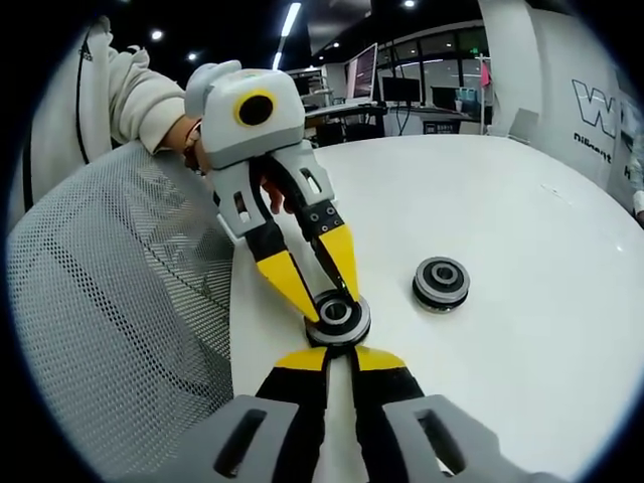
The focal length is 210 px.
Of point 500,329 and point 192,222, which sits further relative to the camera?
point 192,222

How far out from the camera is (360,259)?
189 mm

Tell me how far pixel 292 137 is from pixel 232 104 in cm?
5.7

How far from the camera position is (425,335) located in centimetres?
12.2

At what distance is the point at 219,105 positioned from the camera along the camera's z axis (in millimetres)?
96

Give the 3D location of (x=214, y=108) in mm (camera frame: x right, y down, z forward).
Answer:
(-71, -85, 96)

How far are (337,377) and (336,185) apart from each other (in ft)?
0.91

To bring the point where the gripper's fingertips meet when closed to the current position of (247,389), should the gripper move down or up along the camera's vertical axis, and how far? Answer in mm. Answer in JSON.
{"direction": "down", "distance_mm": 30}

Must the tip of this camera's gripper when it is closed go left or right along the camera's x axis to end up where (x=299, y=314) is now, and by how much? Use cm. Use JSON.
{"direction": "left", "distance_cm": 2.8}

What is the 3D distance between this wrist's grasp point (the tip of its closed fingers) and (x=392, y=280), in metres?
0.07

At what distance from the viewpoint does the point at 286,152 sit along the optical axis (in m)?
0.15

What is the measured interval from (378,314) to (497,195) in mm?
280

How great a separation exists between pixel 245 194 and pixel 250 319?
0.10 metres

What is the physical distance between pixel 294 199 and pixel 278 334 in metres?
0.10

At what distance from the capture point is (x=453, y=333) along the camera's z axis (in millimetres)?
118

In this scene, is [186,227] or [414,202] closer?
[186,227]

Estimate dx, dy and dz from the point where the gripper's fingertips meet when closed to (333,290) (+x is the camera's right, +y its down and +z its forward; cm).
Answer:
(-0.2, -3.2, 1.7)

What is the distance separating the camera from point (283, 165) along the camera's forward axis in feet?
0.48

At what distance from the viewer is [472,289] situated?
0.14 meters

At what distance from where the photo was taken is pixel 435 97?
2.44 meters

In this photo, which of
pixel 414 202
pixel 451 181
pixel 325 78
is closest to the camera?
pixel 414 202

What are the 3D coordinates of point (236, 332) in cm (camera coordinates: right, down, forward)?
(-7.3, 6.6, 14.4)

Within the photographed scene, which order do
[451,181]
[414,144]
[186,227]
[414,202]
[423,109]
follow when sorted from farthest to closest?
[423,109], [414,144], [451,181], [414,202], [186,227]

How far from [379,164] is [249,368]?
0.39m

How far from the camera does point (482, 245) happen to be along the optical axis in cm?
17.6

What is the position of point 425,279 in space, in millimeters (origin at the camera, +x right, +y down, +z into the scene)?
(66, 22, 137)
